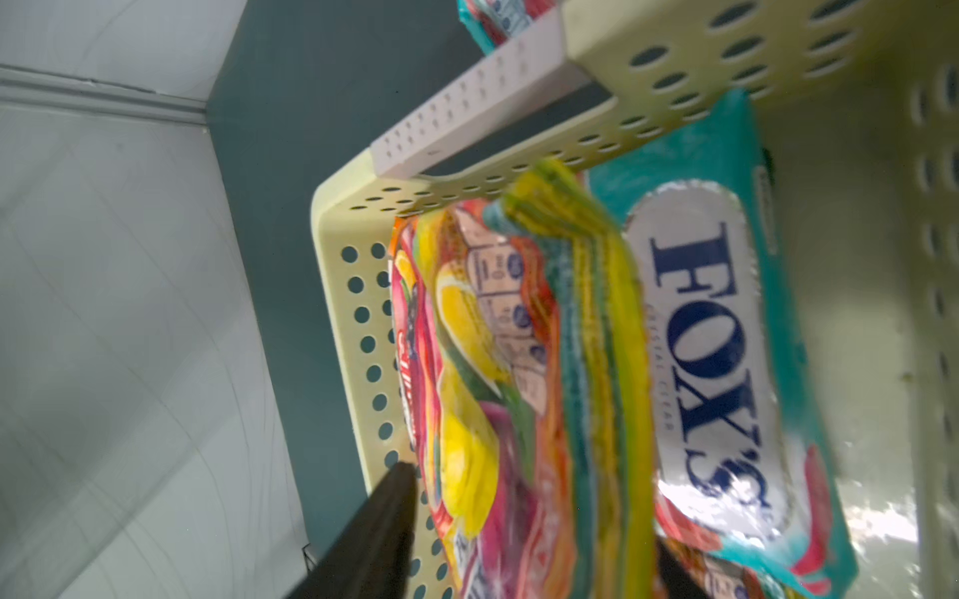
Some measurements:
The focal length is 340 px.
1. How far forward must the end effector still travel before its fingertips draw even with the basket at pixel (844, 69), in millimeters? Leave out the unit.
45
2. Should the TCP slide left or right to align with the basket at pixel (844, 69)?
right
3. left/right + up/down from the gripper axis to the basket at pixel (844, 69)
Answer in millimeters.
right by 96 and up by 98
